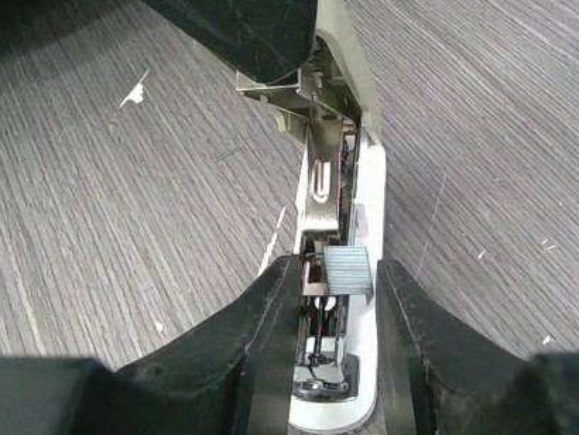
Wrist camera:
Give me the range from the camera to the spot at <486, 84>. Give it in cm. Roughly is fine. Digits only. 22
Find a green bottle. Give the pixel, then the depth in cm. can't see any green bottle
